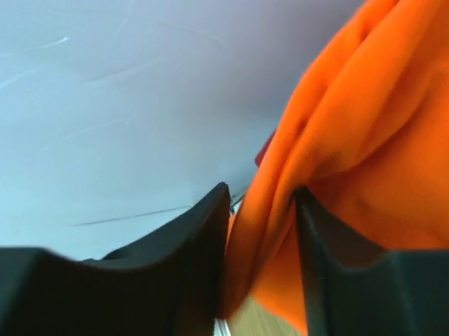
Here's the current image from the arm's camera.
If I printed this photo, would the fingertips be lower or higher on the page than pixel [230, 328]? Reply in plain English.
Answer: In the photo, the fingertips appear higher than pixel [230, 328].
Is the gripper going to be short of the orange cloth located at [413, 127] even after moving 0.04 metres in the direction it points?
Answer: No
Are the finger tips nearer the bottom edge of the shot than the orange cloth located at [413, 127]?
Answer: Yes.
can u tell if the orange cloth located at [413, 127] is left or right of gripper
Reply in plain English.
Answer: Easy: right.
